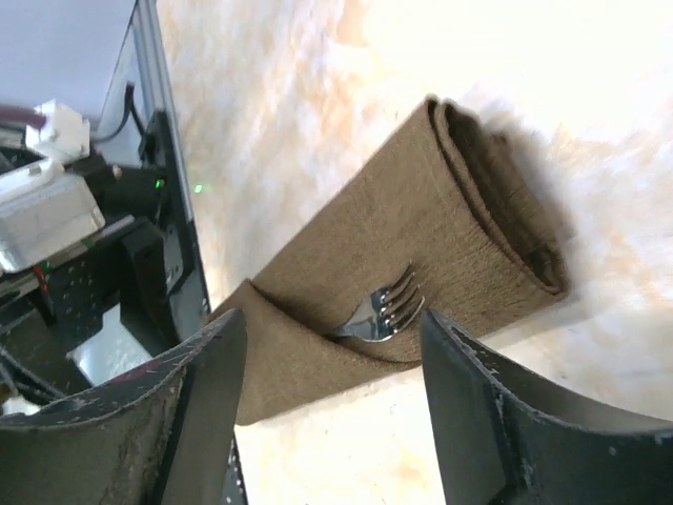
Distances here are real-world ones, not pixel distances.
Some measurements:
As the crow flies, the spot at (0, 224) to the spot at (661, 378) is 24.2 cm.
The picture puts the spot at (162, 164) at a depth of 46.8 cm.
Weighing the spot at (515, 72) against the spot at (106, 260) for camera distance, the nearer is the spot at (515, 72).
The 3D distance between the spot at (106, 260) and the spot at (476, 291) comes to 20.0 cm.
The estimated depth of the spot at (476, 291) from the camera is 15.7 cm.
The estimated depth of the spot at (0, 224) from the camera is 18.3 cm.
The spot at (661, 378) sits 13.0 cm from the camera.
